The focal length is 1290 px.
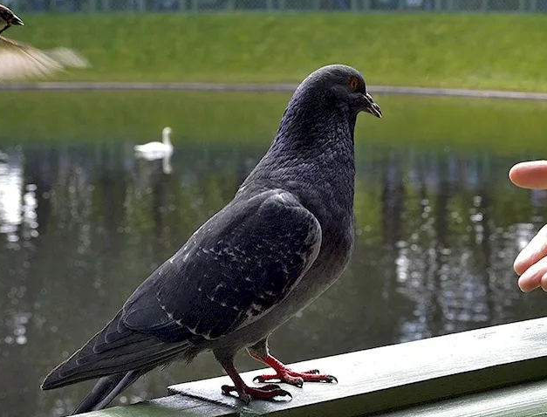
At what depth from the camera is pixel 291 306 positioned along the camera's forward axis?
220 cm

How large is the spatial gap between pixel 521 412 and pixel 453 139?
22067mm

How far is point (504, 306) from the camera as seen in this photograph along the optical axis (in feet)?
41.8

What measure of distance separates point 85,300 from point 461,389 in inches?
456

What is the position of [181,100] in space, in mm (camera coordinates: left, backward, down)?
(2220, -30991, -2589)

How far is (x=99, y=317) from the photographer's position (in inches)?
495

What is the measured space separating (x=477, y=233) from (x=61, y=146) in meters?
10.3

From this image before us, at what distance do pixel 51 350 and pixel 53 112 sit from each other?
18385 mm

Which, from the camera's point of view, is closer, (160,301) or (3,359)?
(160,301)

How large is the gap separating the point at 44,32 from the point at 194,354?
35.0m

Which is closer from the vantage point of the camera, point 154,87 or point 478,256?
point 478,256

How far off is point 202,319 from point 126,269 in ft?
40.6

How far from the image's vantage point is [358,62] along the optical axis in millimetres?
33151

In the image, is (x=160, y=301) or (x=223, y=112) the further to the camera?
(x=223, y=112)

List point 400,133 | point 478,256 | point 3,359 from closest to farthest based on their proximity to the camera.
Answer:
point 3,359 < point 478,256 < point 400,133

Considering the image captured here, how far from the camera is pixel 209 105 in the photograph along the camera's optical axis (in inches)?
1178

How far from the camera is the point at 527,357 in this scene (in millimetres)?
1889

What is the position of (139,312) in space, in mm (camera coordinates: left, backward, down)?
(215, -2077, 167)

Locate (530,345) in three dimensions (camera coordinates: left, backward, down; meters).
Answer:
(-0.40, -1.97, 0.21)

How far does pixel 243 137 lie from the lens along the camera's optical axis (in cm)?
2420

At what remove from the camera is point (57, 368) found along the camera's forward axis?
2019mm

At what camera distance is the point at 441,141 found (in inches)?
917

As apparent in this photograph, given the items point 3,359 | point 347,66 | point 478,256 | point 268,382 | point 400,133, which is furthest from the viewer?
point 400,133
